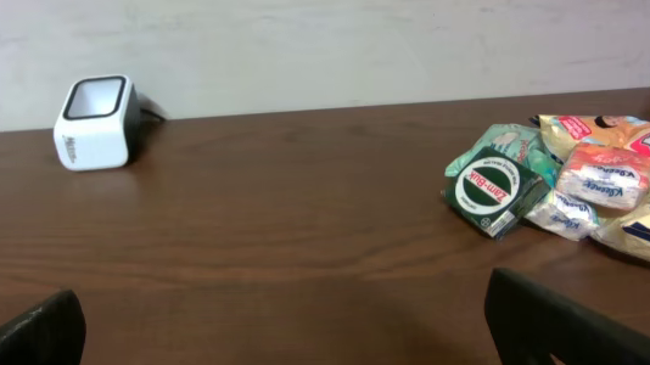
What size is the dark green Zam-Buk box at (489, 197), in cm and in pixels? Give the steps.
True size ≈ 6.3 cm
Edge pixels: (468, 221), (519, 165)
Size in the image = √((519 − 468)² + (221 − 165)²) = 76 px
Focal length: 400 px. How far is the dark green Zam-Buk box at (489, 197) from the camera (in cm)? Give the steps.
Depth = focal length × true size ÷ size in the image = 400 × 6.3 ÷ 76 = 33.2 cm
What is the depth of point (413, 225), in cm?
36.6
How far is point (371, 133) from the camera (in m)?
0.532
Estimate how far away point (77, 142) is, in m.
0.480
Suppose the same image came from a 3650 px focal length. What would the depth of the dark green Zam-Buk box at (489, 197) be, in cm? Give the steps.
Depth = focal length × true size ÷ size in the image = 3650 × 6.3 ÷ 76 = 302.6 cm
